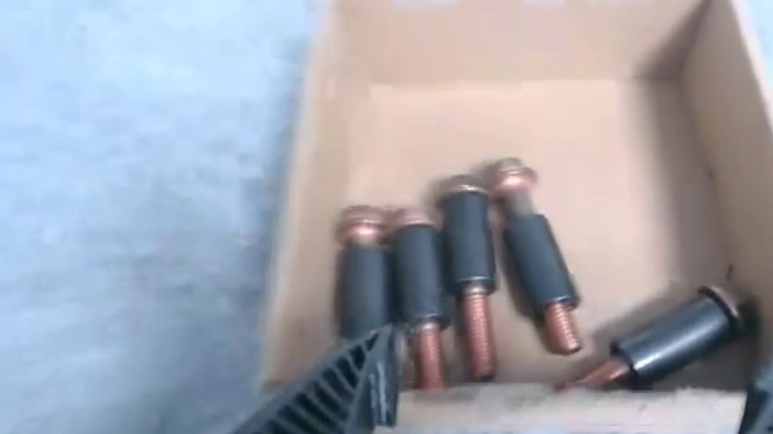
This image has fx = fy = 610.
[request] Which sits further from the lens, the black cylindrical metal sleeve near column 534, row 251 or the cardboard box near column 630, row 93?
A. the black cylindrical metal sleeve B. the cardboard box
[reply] B. the cardboard box
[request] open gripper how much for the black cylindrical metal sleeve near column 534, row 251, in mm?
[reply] 17mm.
